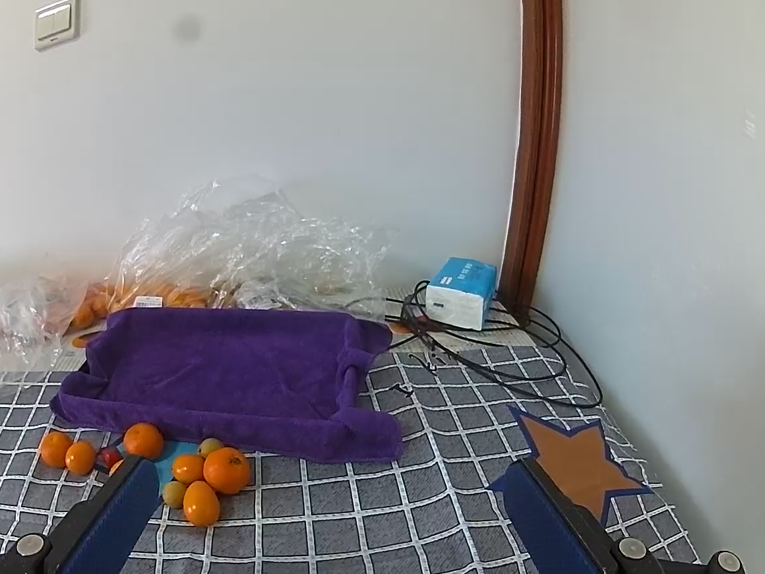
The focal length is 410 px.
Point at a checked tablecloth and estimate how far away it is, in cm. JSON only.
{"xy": [336, 553], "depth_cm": 29.4}
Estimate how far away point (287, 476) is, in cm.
35.8
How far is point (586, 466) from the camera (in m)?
0.35
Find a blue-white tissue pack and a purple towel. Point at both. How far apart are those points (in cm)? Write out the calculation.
Blue-white tissue pack: pixel (460, 291), depth ≈ 55.3 cm
Purple towel: pixel (223, 375), depth ≈ 47.2 cm
Difference in the image plane ≈ 33.0 cm
Depth difference = 55.3 − 47.2 = 8.1 cm
Distance = √(difference in the image plane² + depth difference²) = √(33.0² + 8.1²) = 34.0 cm
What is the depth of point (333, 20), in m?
0.47
